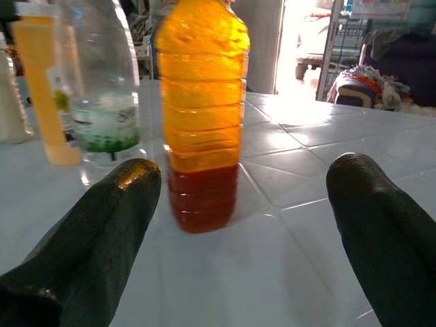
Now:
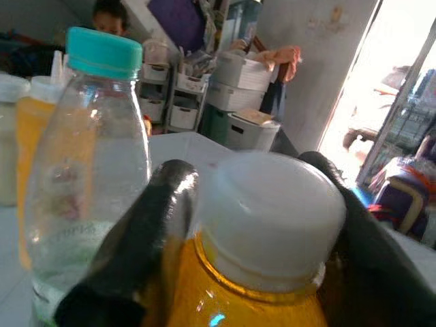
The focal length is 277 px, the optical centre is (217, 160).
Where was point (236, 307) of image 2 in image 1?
out of view
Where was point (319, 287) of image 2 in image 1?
out of view
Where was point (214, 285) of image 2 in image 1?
out of view
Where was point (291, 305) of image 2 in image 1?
out of view
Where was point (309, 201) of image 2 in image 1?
out of view
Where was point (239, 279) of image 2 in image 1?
out of view
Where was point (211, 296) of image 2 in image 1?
out of view
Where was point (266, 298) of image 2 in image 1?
out of view
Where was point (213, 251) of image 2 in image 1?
out of view
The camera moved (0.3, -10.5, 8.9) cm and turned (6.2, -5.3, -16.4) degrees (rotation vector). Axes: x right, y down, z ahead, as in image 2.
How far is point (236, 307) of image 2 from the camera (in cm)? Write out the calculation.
Match in image 1: out of view, so can't triangulate
Depth ~ 6.2 cm
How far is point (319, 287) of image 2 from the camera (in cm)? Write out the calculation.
Match in image 1: out of view, so can't triangulate
Depth ~ 6.7 cm
